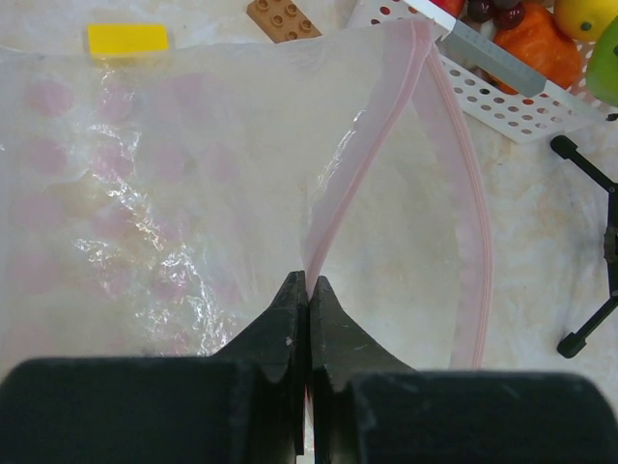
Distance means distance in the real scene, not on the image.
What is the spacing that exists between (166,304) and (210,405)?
0.262m

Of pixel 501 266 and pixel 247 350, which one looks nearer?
pixel 247 350

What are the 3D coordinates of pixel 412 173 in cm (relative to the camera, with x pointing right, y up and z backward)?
(8.6, 4.9, -34.8)

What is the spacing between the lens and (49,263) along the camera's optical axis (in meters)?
0.259

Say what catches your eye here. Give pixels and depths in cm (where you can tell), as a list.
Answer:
- brown block (282, 14)
- basket wall (509, 106): 33.8 cm
- zip-top bag (132, 193): 28.0 cm
- zipper (361, 166)
- yellow block (127, 39): 28.2 cm

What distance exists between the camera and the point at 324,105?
1.024 feet

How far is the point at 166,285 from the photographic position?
0.278m

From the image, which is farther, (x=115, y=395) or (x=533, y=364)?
(x=533, y=364)

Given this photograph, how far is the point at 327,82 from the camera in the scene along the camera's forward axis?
1.026ft

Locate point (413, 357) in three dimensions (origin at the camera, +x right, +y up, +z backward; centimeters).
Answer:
(8.2, -9.8, -32.5)

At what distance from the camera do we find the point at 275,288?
300mm

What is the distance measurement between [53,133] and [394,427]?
306 mm

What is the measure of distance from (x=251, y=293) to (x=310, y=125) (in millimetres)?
131

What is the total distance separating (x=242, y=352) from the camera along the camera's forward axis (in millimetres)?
81

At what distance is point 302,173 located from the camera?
312 mm

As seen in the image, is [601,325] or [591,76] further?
[601,325]

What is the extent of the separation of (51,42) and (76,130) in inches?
2.53

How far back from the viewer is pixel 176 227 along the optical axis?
28.5 centimetres
